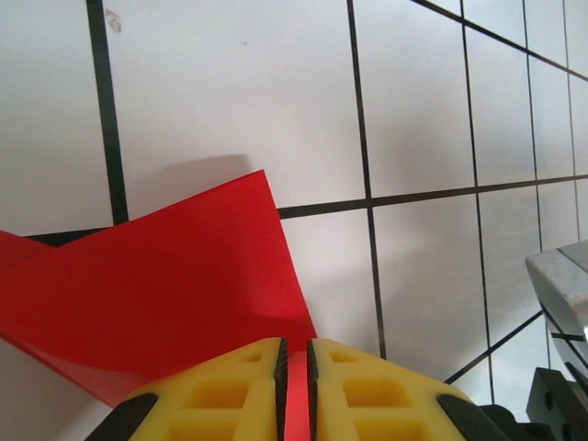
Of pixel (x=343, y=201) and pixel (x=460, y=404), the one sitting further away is pixel (x=343, y=201).
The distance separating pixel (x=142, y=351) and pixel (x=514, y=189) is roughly 26 cm.
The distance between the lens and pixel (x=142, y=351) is 9 cm.
